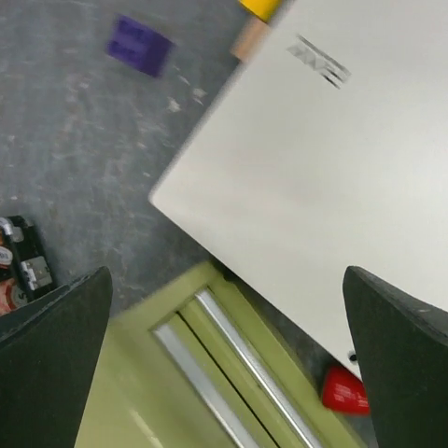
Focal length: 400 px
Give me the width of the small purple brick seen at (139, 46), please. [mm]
Approx. 31 millimeters
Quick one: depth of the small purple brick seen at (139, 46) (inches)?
Approx. 12.0 inches
